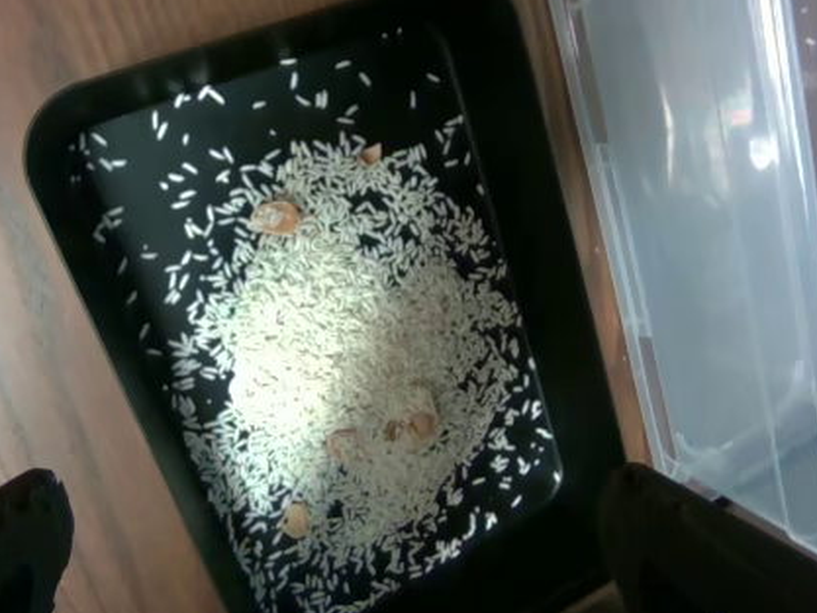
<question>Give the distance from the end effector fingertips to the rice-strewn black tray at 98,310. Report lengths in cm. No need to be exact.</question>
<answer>17</answer>
